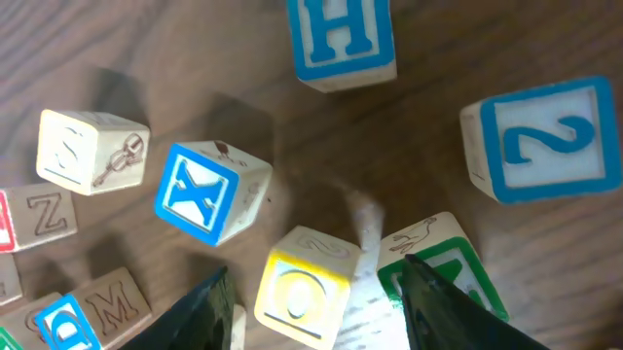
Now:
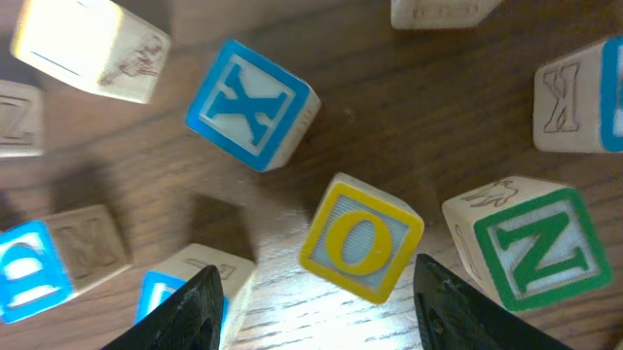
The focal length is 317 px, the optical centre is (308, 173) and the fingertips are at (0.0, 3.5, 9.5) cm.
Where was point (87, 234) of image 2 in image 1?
[112, 296]
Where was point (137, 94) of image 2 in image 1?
[130, 180]
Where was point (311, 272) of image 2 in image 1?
[268, 327]
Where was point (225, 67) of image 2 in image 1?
[174, 165]
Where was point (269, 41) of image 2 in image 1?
[223, 120]
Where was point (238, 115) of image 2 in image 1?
[189, 201]
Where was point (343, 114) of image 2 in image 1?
[292, 175]
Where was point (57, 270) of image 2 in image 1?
[88, 331]
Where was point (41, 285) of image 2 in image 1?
[80, 342]
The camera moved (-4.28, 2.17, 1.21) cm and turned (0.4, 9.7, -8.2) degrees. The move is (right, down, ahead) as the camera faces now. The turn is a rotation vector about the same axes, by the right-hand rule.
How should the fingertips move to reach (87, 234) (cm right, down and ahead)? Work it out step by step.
Match in image 1: (112, 296)
Lens distortion: small
Corrected for the turn = (112, 296) rotated by (-0.4, -9.7, 8.2) degrees = (9, 278)
Parallax in x = 9 − 87 = -78 px
Pixels from centre = 9 − 308 = -299 px
Depth = (focal length × move right − pixels from centre × move ahead) / parallax = (317 × (-4.28) − (-299) × 1.21) / (-78) = (-1356.76 − (-361.79)) / (-78) = -994.97 / (-78) = 12.8 cm
Right of the camera = (x − centre x) × depth / focal length = (87 − 308) × 12.8 / 317 = -8.9 cm
Down from the camera = (y − centre y) × depth / focal length = (234 − 173) × 12.8 / 317 = 2.5 cm
From the fingertips = (right, down, depth) − fingertips = (-8.9, 2.5, 12.8) − (0.0, 3.5, 9.5) = (-8.9, -1.0, 3.3) cm
Is that point where the fingertips would close? no
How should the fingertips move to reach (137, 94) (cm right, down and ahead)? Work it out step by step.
Match in image 1: (130, 180)
Lens distortion: small
Corrected for the turn = (130, 180) rotated by (-0.4, -9.7, 8.2) degrees = (52, 150)
Parallax in x = 52 − 137 = -85 px
Pixels from centre = 52 − 308 = -256 px
Depth = (focal length × move right − pixels from centre × move ahead) / parallax = (317 × (-4.28) − (-256) × 1.21) / (-85) = (-1356.76 − (-309.76)) / (-85) = -1047 / (-85) = 12.3 cm
Right of the camera = (x − centre x) × depth / focal length = (137 − 308) × 12.3 / 317 = -6.6 cm
Down from the camera = (y − centre y) × depth / focal length = (94 − 173) × 12.3 / 317 = -3.1 cm
From the fingertips = (right, down, depth) − fingertips = (-6.6, -3.1, 12.3) − (0.0, 3.5, 9.5) = (-6.6, -6.6, 2.8) cm
Is that point where the fingertips would close? no
